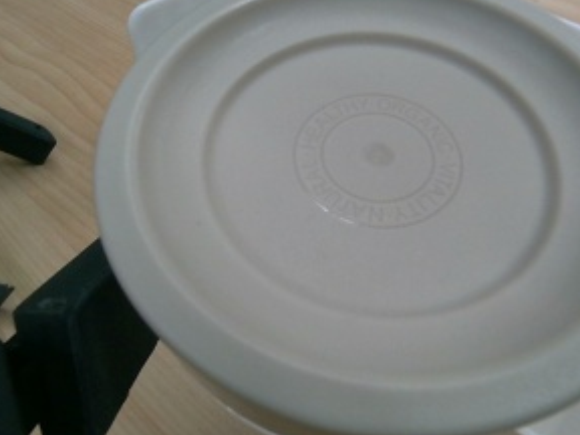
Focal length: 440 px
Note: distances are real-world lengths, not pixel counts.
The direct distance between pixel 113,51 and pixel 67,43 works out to 4.1 centimetres.
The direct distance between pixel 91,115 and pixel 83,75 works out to 4.6 centimetres.
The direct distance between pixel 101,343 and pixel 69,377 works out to 0.7 centimetres.
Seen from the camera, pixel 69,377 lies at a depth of 6.9 centimetres.
